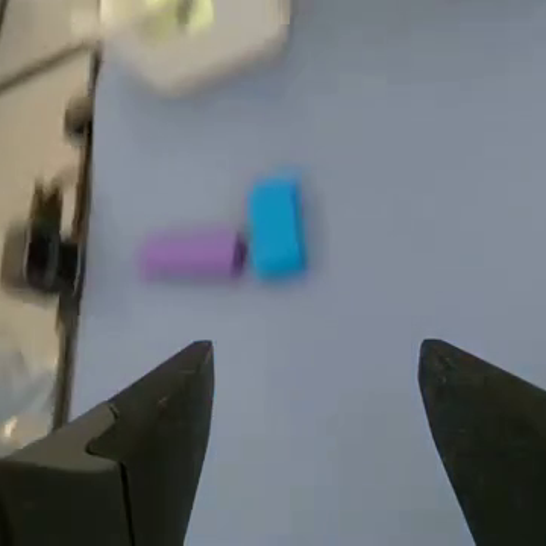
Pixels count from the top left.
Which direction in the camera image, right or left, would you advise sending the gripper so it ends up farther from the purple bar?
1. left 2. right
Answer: 2.
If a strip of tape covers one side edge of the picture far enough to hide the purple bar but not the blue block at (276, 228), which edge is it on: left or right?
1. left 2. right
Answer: 1.
